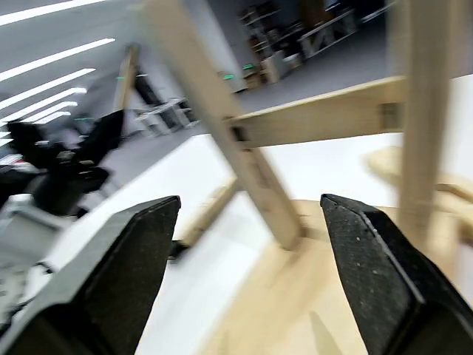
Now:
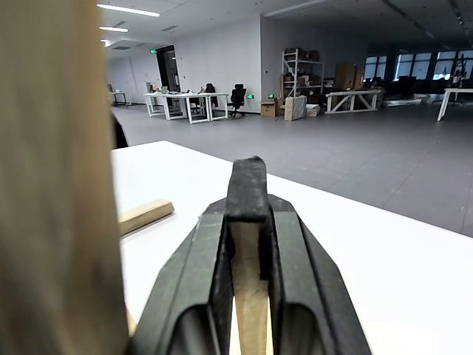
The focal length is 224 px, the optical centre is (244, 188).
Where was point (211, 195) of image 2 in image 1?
hidden
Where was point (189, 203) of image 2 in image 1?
hidden
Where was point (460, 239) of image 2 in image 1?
out of view
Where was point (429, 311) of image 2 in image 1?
out of view
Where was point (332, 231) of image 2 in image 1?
hidden
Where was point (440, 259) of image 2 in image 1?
out of view
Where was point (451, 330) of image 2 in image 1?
out of view
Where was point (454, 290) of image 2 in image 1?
out of view
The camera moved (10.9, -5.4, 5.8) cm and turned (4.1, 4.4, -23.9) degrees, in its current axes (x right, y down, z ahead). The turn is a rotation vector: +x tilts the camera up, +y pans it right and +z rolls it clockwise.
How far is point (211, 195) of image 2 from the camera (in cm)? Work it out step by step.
In image 1: hidden, so can't triangulate
Estimated depth ≈ 44.5 cm
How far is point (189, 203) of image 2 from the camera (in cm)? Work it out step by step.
In image 1: hidden, so can't triangulate
Estimated depth ≈ 42.0 cm
